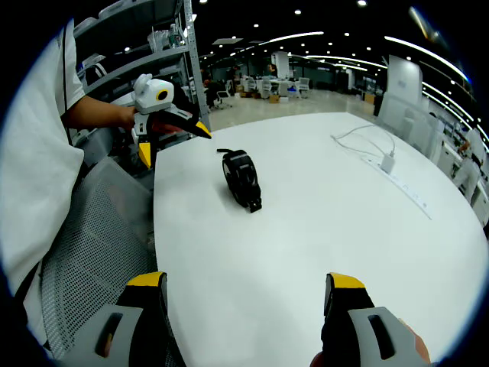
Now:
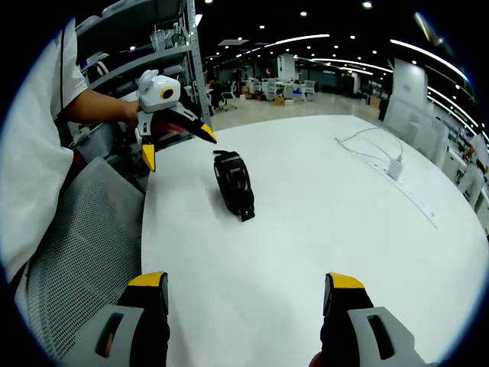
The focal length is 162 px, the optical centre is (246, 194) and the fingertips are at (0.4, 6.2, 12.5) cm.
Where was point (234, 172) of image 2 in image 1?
[244, 168]
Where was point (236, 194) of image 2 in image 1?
[244, 188]
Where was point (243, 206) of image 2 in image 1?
[251, 198]
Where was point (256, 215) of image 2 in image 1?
[262, 208]
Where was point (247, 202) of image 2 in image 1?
[255, 195]
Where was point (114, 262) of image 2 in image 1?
[126, 259]
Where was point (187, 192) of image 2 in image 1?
[196, 188]
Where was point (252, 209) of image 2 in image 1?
[259, 201]
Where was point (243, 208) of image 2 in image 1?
[251, 201]
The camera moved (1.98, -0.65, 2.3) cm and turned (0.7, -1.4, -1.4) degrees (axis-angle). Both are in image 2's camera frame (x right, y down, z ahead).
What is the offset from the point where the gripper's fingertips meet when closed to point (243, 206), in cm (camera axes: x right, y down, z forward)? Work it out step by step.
In image 1: (251, 198)
Lens distortion: small
With the camera's turn undone = (251, 198) rotated by (-0.7, 1.4, 1.4) degrees = (255, 200)
Disparity in x = 255 - 243 = 12 px
Pixels from centre = 255 - 246 = 9 px
Depth = (focal length × move right - pixels from centre × move ahead) / disparity = (162 × 1.98 - 9 × 2.3) / 12 = (320.76 - 20.7) / 12 = 300.06 / 12 = 25.0 cm
Right of the camera = (x - centre x) × depth / focal length = (243 - 246) × 25.0 / 162 = -0.5 cm
Down from the camera = (y - centre y) × depth / focal length = (206 - 194) × 25.0 / 162 = 1.9 cm
Offset = (right, down, depth) - fingertips = (-0.5, 1.9, 25.0) - (0.4, 6.2, 12.5) = (-0.9, -4.3, 12.5) cm
Is that point where the fingertips would close? no
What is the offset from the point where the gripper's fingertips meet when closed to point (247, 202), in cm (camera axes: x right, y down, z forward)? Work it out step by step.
In image 1: (255, 195)
Lens distortion: small
With the camera's turn undone = (255, 195) rotated by (-0.7, 1.4, 1.4) degrees = (259, 197)
Disparity in x = 259 - 247 = 12 px
Pixels from centre = 259 - 246 = 13 px
Depth = (focal length × move right - pixels from centre × move ahead) / disparity = (162 × 1.98 - 13 × 2.3) / 12 = (320.76 - 29.9) / 12 = 290.86 / 12 = 24.2 cm
Right of the camera = (x - centre x) × depth / focal length = (247 - 246) × 24.2 / 162 = 0.1 cm
Down from the camera = (y - centre y) × depth / focal length = (202 - 194) × 24.2 / 162 = 1.2 cm
Offset = (right, down, depth) - fingertips = (0.1, 1.2, 24.2) - (0.4, 6.2, 12.5) = (-0.3, -5.0, 11.7) cm
Is that point where the fingertips would close? no
